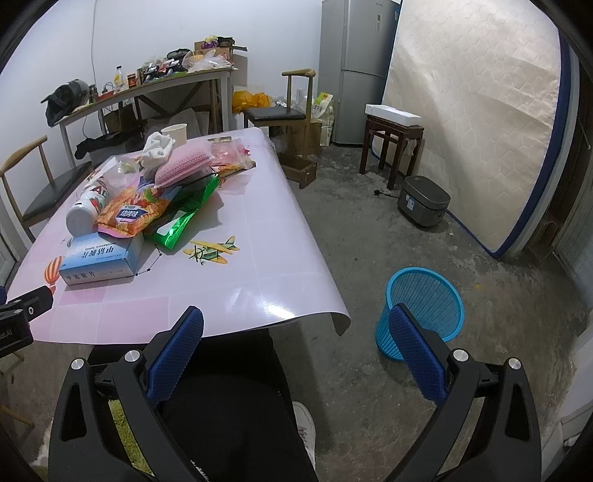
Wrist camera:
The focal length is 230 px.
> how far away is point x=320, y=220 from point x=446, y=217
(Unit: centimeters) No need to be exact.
86cm.
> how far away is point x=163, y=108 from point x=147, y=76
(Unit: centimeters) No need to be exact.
66cm.
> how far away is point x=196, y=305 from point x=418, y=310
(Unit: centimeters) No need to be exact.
71cm.
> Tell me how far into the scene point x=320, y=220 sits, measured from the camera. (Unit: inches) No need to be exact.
44in.
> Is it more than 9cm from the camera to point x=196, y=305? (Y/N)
Y.
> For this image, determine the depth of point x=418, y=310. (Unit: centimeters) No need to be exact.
66cm.
